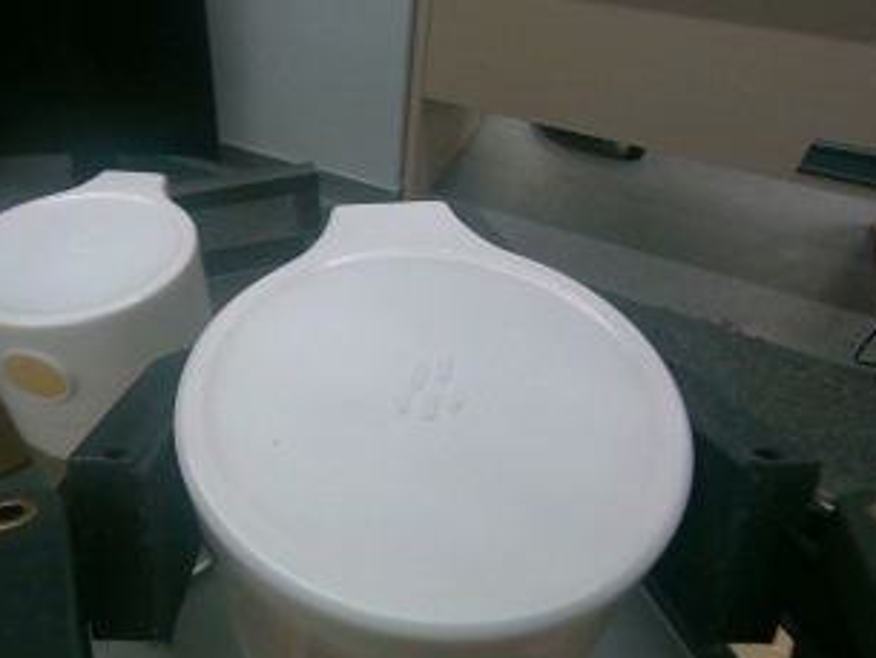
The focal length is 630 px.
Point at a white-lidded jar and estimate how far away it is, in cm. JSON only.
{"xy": [435, 432], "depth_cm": 7.5}
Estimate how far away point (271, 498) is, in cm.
6.9
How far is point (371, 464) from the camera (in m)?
0.072
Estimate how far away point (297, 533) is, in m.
0.067
